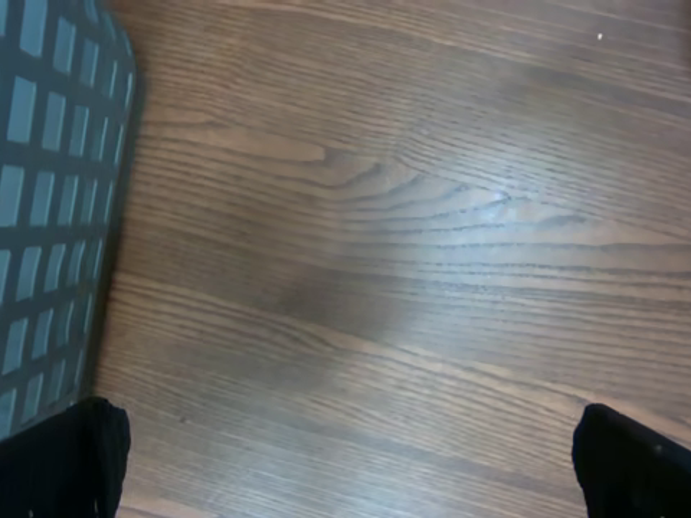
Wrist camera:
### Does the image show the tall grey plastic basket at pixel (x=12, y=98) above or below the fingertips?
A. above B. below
A. above

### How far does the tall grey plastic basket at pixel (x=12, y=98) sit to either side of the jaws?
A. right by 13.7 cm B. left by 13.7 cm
B. left by 13.7 cm

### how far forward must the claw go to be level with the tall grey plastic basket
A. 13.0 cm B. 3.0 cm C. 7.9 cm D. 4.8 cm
A. 13.0 cm

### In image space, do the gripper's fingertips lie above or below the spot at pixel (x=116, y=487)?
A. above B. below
A. above

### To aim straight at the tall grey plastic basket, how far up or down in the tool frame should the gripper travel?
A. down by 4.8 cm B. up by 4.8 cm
B. up by 4.8 cm

